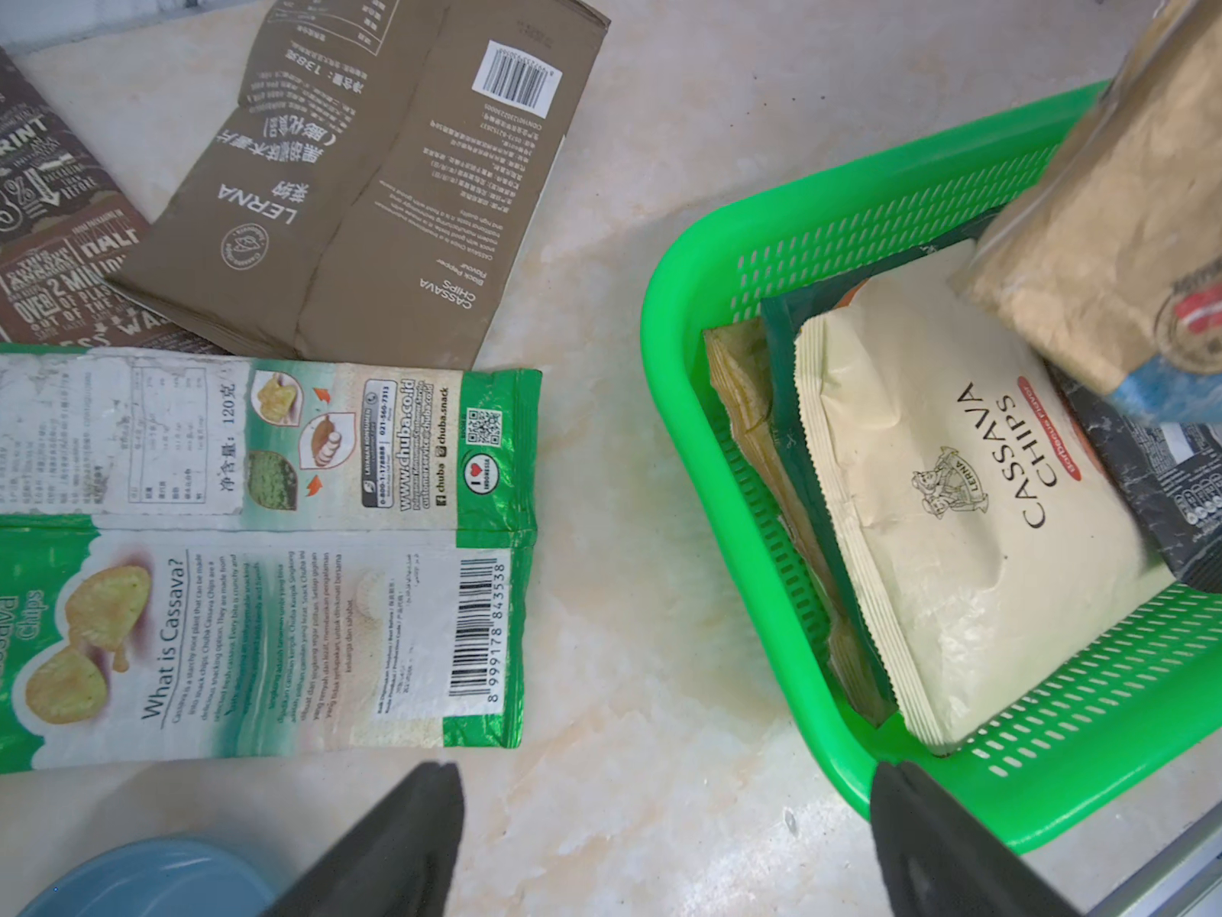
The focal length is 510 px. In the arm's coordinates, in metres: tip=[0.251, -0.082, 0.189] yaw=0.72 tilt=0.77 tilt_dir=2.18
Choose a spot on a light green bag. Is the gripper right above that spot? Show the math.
Light green bag: at (219, 556)
Spot straight below the gripper: (615, 691)
Offset right in the picture ≈ -0.194 m
Offset up in the picture ≈ 0.061 m
Picture right, in the arm's axes = (cos(yaw), sin(yaw)) = (cos(0.72), sin(0.72)) = (0.752, 0.659)
Picture up, in the arm's axes = (-sin(yaw), cos(yaw)) = (-0.659, 0.752)
Move = offset right × picture right + offset up × picture up = -0.194 × (0.752, 0.659) + 0.061 × (-0.659, 0.752) = (-0.186, -0.082) m
Goal = tip + move = (0.251, -0.082) + (-0.186, -0.082) = (0.065, -0.164) m
Length of the move = √((-0.186)² + (-0.082)²) = 0.203 m
Lined up (within 0.02 m)? 0.203 ≥ 0.02, so no
